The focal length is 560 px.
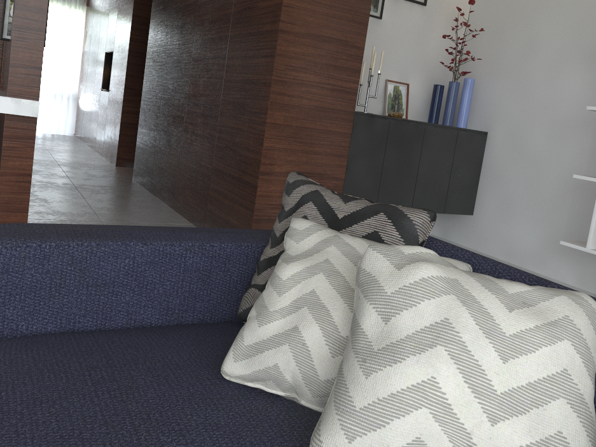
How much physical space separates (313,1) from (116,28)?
447 centimetres

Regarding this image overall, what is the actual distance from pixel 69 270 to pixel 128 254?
0.13 metres

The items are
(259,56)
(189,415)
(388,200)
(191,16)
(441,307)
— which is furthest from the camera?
(191,16)

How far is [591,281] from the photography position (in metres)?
3.20

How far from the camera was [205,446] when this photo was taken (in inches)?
35.3

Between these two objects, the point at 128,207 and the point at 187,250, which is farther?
the point at 128,207

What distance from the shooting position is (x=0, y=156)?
2.16 m

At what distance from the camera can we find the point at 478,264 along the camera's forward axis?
118cm

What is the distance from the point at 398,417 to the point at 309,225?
0.52 m

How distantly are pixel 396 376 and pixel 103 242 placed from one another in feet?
2.45

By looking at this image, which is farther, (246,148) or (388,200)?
(388,200)

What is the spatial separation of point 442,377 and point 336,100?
2.47 metres

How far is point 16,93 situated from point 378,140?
80.6 inches

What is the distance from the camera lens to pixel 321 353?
40.4 inches

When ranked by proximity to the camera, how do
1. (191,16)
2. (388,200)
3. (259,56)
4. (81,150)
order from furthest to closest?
(81,150)
(191,16)
(388,200)
(259,56)

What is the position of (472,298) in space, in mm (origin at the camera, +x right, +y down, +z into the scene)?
(275, 117, 901)

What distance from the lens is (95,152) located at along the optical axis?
7.22 m

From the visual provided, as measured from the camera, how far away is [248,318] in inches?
45.2

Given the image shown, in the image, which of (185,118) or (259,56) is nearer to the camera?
(259,56)

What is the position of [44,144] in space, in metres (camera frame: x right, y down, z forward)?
(-3.34, -1.05, 7.31)

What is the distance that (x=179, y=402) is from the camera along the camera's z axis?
99 centimetres

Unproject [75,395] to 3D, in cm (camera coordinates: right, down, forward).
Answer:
(-38, 29, 98)

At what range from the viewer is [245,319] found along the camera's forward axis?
140cm
